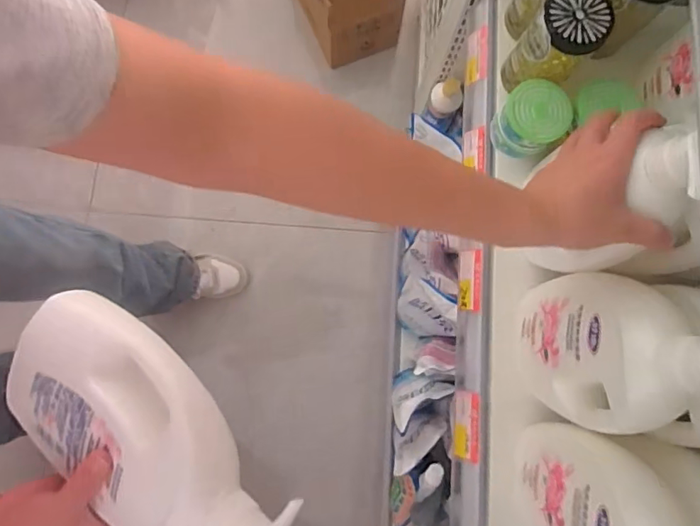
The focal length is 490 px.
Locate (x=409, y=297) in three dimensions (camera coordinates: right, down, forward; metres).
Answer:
(0.107, 0.059, 0.899)

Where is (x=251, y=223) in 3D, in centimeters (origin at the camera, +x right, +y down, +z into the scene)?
(-24.2, -10.2, 121.2)

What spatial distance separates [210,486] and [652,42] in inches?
26.36

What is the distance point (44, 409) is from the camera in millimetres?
391

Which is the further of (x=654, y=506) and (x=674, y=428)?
(x=674, y=428)

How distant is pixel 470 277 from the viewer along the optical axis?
579mm

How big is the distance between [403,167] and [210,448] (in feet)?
0.746

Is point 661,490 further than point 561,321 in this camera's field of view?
No

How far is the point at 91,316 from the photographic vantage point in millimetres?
391

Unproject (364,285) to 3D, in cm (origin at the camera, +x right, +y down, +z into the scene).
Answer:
(3.6, 5.2, 125.8)

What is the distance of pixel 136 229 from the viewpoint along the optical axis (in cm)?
116.8

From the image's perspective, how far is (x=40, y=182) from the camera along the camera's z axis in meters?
1.032

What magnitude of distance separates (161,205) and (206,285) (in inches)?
8.68

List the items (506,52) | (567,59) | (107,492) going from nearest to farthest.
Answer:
(107,492)
(567,59)
(506,52)

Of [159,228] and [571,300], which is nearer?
[571,300]

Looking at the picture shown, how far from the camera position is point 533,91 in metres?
0.505

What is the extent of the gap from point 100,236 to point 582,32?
0.762 meters

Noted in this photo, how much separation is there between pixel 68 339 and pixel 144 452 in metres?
0.110

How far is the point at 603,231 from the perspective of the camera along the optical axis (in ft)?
1.161

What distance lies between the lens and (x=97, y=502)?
1.235 ft

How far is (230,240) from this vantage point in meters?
1.230

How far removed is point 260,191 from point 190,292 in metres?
0.888

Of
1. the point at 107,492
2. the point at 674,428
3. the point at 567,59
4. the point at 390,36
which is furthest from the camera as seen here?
the point at 390,36
